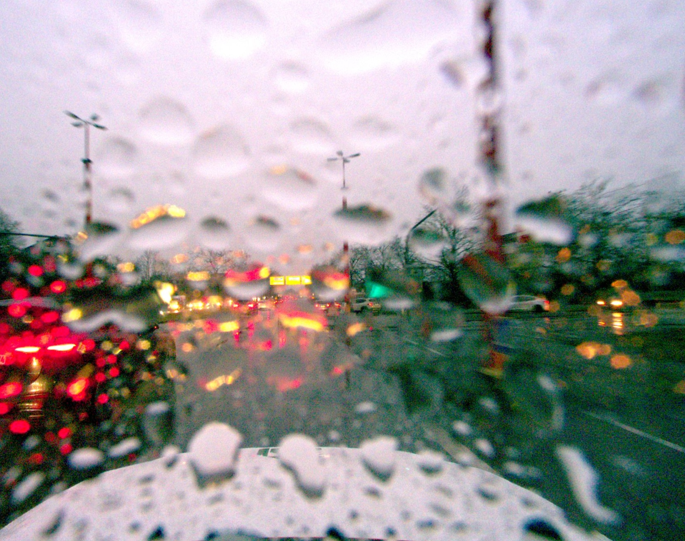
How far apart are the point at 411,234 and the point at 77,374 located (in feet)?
94.9

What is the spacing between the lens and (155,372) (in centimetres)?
645

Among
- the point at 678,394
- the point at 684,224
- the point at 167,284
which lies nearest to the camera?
the point at 678,394

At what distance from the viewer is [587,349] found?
11662 millimetres

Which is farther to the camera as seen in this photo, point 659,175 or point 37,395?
point 659,175

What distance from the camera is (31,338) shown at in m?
3.35

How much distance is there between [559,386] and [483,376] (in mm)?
1403

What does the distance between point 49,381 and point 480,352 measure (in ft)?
19.6

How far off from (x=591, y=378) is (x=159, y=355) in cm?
788

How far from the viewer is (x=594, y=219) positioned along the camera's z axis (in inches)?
1545

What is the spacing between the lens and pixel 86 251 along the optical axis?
22.1 metres

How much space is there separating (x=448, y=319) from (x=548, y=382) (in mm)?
2294

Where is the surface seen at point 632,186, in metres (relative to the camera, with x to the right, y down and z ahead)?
(23.54, -6.68, 37.48)

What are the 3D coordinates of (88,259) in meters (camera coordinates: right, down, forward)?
(-15.29, -0.72, 21.73)

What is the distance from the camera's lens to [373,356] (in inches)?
429

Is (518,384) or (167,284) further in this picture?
(167,284)

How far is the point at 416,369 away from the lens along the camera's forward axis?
27.2ft

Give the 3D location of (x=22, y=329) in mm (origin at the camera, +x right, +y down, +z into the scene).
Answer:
(-3183, 567, 3453)

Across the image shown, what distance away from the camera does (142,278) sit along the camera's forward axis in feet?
81.0

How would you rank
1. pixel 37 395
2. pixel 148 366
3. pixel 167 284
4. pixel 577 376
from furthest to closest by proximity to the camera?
1. pixel 167 284
2. pixel 577 376
3. pixel 148 366
4. pixel 37 395

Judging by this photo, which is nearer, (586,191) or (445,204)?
(445,204)

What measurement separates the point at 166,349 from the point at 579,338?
12.6 meters

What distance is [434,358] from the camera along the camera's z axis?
1005 cm
